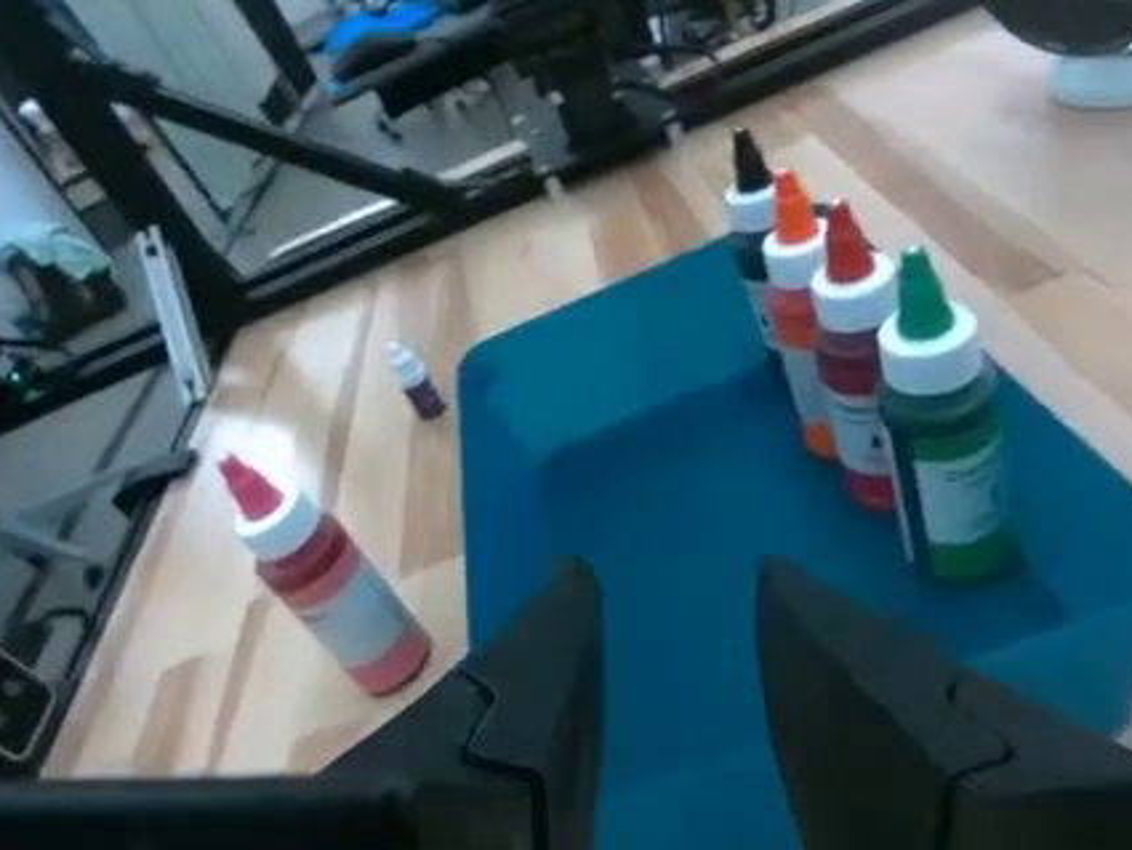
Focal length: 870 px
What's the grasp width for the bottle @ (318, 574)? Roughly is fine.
0.03 m

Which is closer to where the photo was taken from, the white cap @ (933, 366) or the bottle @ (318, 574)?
The white cap

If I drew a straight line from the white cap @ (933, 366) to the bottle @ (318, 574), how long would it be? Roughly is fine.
0.22 m

